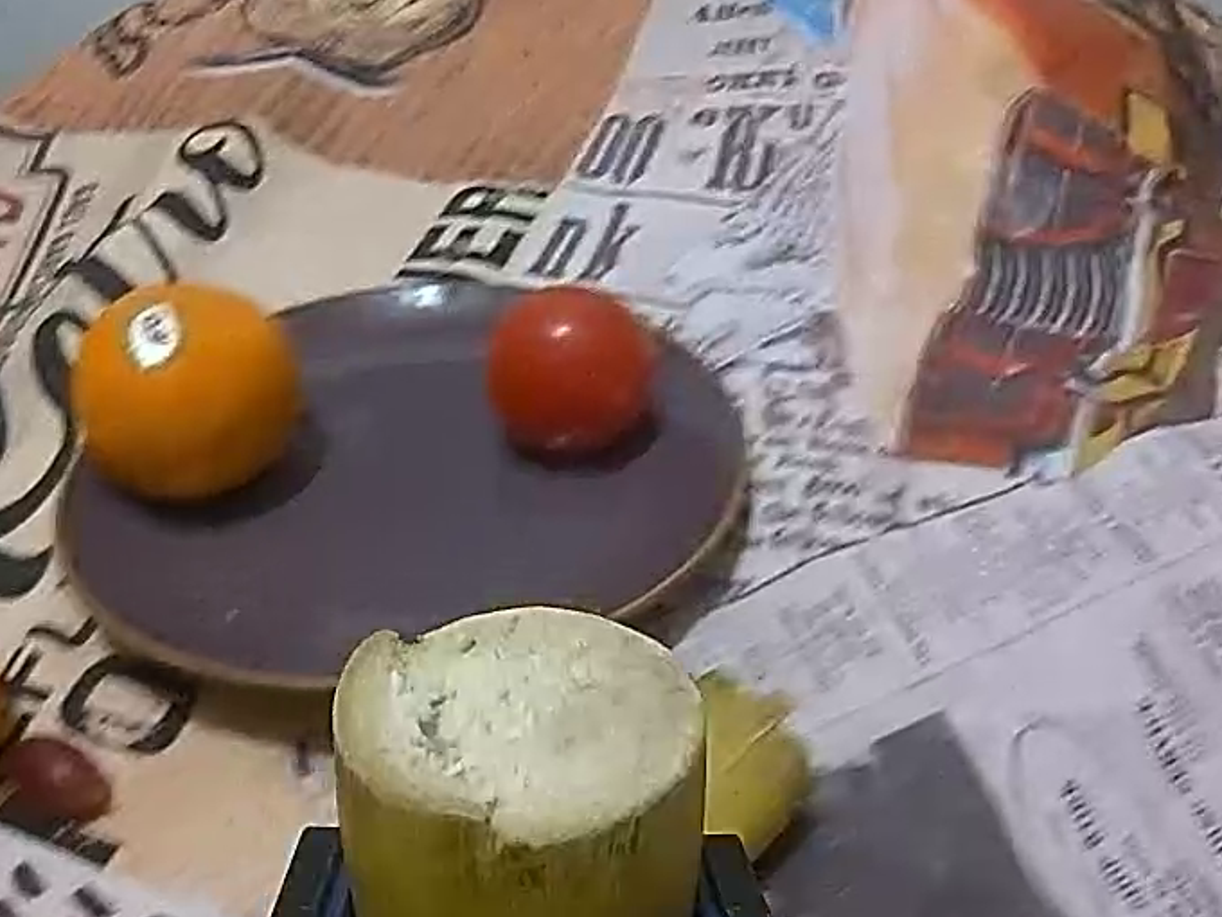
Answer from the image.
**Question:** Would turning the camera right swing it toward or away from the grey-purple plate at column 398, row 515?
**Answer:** away from

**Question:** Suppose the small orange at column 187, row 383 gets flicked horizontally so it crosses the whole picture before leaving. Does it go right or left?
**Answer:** right

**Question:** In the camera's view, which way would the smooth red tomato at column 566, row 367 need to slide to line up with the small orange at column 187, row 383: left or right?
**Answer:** left

